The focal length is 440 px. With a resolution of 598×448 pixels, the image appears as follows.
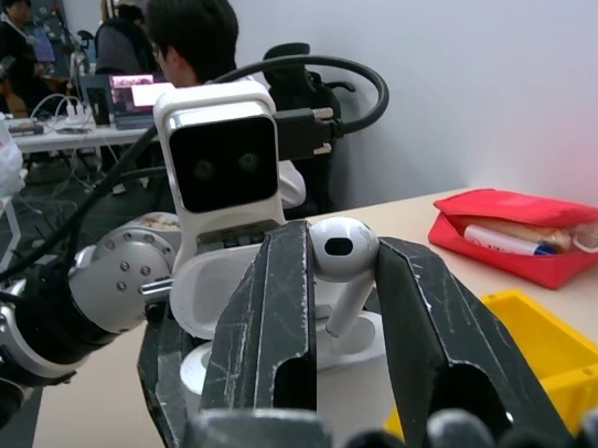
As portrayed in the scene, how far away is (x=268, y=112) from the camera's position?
0.161 metres

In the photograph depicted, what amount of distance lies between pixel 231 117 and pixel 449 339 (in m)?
0.118

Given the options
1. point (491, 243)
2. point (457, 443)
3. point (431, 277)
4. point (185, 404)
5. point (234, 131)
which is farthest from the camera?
point (491, 243)

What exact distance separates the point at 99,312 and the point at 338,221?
21.7 centimetres

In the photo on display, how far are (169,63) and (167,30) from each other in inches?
2.72

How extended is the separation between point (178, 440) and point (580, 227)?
0.628 m

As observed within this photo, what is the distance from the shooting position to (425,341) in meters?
0.064

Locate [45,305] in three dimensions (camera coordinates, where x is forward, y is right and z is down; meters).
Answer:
(0.267, -0.153, 0.049)

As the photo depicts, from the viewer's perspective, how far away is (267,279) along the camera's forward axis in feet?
0.239

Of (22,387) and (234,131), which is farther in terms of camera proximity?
(22,387)

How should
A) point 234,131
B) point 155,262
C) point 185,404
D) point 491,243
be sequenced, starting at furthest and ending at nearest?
point 491,243 > point 155,262 > point 234,131 > point 185,404

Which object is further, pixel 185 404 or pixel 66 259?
pixel 66 259

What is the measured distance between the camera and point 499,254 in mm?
586

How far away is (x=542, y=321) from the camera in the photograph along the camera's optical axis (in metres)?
0.368

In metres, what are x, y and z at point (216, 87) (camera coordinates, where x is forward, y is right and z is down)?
(0.165, -0.031, -0.052)

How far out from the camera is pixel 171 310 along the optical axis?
148 millimetres

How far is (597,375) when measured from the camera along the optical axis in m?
0.309

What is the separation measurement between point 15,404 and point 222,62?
2.673 ft

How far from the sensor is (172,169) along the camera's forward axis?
0.158m

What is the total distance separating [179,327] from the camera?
0.142 metres

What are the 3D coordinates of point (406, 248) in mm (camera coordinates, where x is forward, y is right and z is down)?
(83, 21, 5)

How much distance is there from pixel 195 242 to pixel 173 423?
80 millimetres

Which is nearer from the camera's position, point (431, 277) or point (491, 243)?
point (431, 277)
